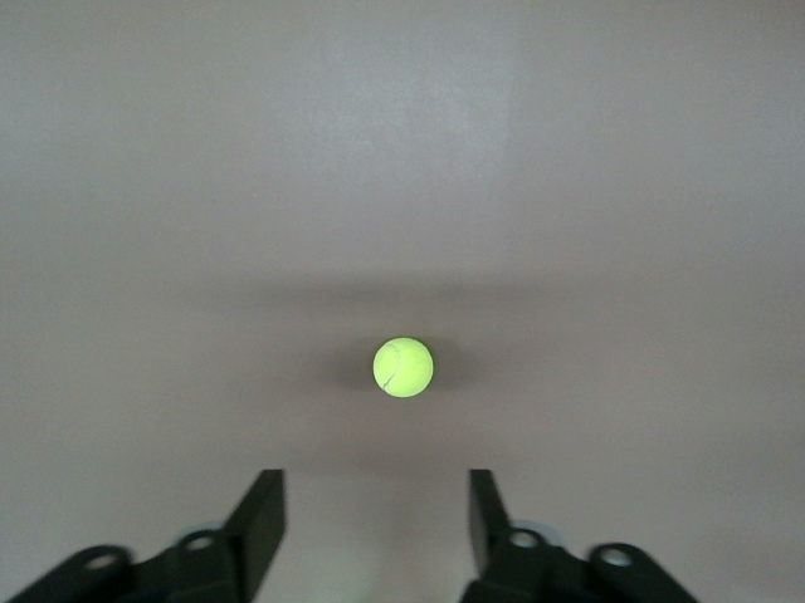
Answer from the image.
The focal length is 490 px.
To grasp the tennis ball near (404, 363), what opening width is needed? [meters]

0.062 m

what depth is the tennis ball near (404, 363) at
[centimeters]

50.1 cm

